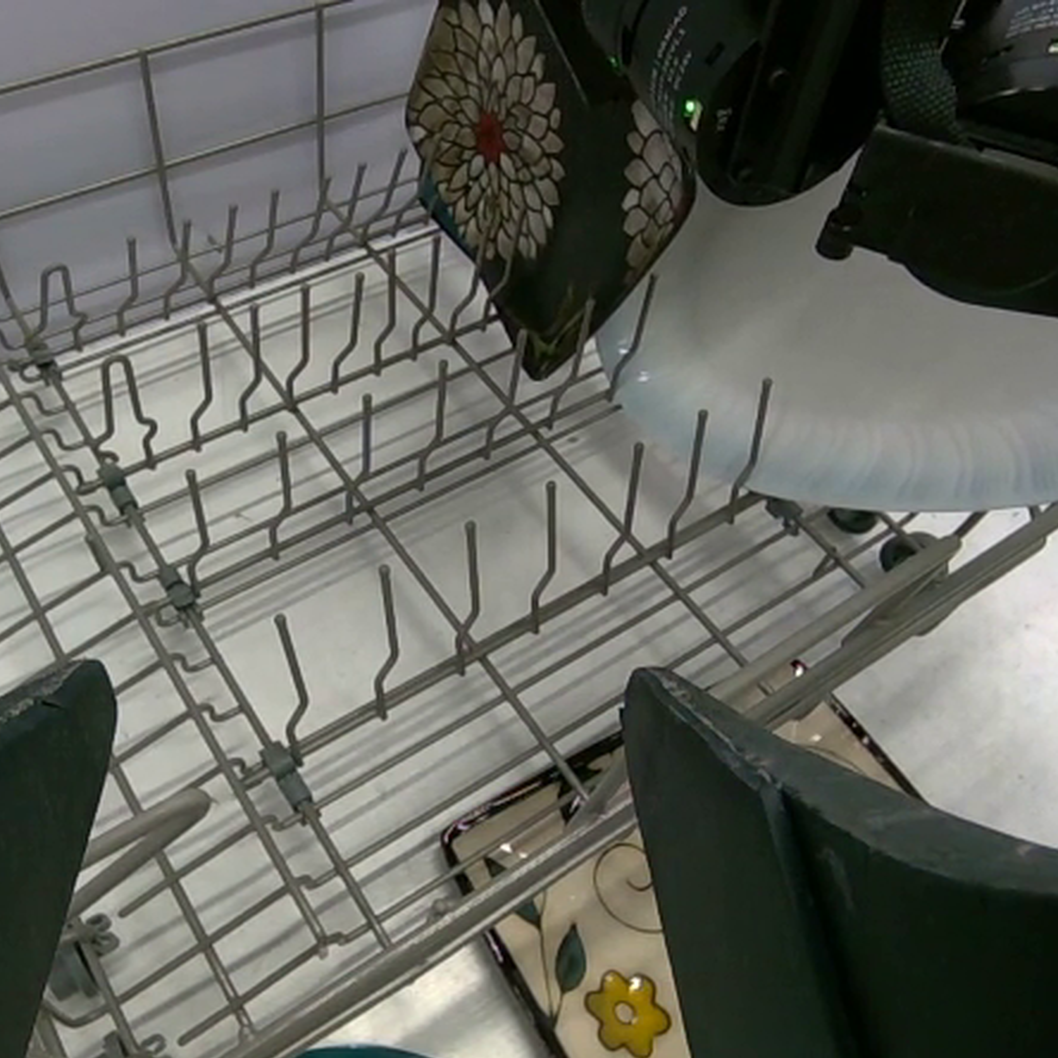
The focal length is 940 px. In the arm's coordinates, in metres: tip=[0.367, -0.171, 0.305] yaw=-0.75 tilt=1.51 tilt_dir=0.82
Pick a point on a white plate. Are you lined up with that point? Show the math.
White plate: pixel (916, 399)
Going straight down, the gripper lands at: (346, 1031)
Error right in the picture ~ 0.242 m
Error up in the picture ~ 0.233 m
Picture right, in the arm's axes = (cos(yaw), sin(yaw)) = (cos(-0.75), sin(-0.75)) = (0.732, -0.682)
Picture up, in the arm's axes = (-sin(yaw), cos(yaw)) = (0.682, 0.732)
Move = error right * picture right + error up * picture up = 0.242 * (0.732, -0.682) + 0.233 * (0.682, 0.732) = (0.336, 0.006) m
Goal = tip + move = (0.367, -0.171) + (0.336, 0.006) = (0.703, -0.165) m
Length of the move = sqrt(0.336**2 + 0.006**2) = 0.336 m
Lined up (within 0.02 m)? 0.336 >= 0.02, so no
